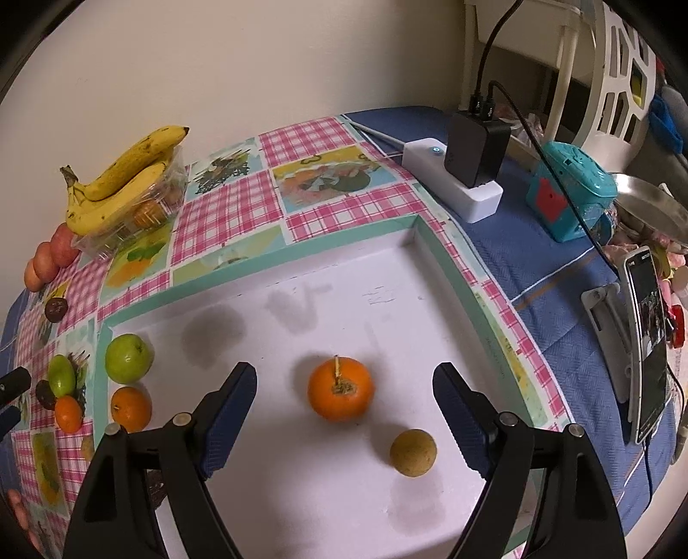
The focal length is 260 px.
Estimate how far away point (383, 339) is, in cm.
16.5
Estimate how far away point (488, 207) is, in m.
0.210
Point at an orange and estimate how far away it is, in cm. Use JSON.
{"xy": [340, 387], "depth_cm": 12.3}
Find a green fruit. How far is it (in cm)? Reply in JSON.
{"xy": [127, 354], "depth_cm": 14.1}
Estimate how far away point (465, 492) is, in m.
0.109
